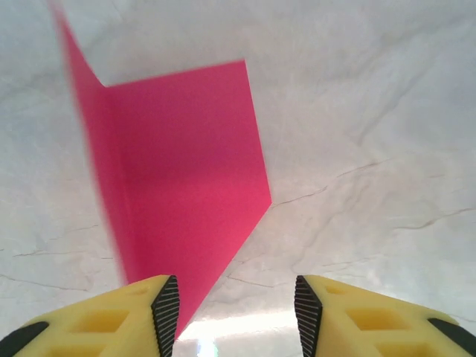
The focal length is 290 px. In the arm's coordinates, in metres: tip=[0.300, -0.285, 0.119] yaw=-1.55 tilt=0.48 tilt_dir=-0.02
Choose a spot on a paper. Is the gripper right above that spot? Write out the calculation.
Paper: pixel (186, 171)
Spot straight below the gripper: (232, 235)
Gap right in the image ≈ -0.030 m
Gap up in the image ≈ 0.043 m
Image right, in the arm's axes = (cos(yaw), sin(yaw)) = (cos(-1.55), sin(-1.55)) = (0.021, -1.000)
Image up, in the arm's axes = (-sin(yaw), cos(yaw)) = (1.000, 0.021)
Move = gap right × image right + gap up × image up = -0.030 × (0.021, -1.000) + 0.043 × (1.000, 0.021) = (0.042, 0.031) m
New position = tip + move = (0.300, -0.285) + (0.042, 0.031) = (0.342, -0.254) m
Distance to move = √(0.042² + 0.031²) = 0.052 m
Lined up (within 0.02 m)? 0.052 ≥ 0.02, so no
